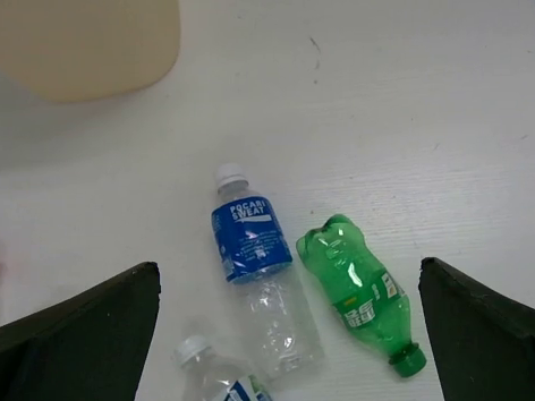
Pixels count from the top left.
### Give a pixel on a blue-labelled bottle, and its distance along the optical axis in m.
(248,239), 0.411 m

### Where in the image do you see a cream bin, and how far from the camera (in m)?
(64,17), 0.390 m

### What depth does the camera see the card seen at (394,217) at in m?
no card visible

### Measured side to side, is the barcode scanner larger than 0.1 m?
not visible

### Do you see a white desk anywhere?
yes

